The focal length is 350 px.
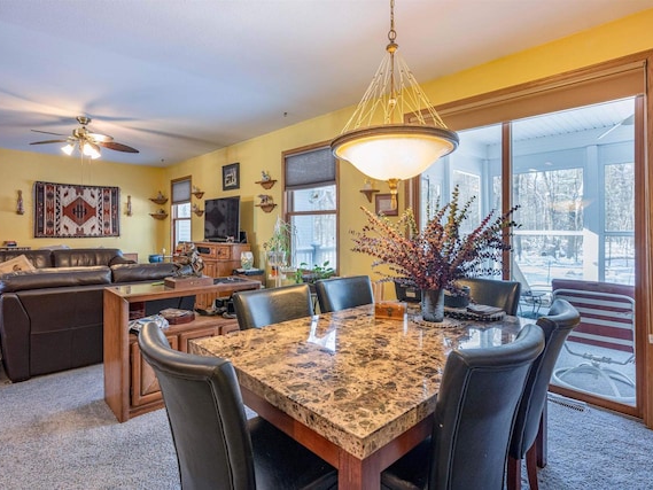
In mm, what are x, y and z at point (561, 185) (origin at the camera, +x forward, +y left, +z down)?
(3033, -1984, -504)

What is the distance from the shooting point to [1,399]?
8.46 ft

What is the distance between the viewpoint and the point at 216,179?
6596mm

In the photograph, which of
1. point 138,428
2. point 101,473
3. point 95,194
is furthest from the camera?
point 95,194

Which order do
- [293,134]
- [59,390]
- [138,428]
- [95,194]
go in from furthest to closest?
[95,194], [293,134], [59,390], [138,428]

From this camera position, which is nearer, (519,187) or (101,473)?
(101,473)

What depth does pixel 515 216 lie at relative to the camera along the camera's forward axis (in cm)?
318

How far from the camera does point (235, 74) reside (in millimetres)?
3310

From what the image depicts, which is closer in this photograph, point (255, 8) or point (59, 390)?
point (255, 8)

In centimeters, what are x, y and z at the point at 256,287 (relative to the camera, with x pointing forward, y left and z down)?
(301, 61, 37)

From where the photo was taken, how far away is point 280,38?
269 centimetres

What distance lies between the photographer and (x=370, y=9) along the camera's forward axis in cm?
235

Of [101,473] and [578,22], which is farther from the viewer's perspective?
[578,22]

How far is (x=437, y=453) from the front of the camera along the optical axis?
3.18 ft

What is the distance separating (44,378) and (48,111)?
3262mm

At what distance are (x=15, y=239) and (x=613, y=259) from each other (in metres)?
9.06

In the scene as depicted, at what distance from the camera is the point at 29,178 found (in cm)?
667

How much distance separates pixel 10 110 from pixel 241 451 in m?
5.44

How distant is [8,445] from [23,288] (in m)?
1.25

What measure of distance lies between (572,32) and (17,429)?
15.5ft

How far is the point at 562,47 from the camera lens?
9.00ft

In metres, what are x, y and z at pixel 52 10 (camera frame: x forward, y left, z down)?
(2.30, 1.85, -1.57)

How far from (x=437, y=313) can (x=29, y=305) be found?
3128mm
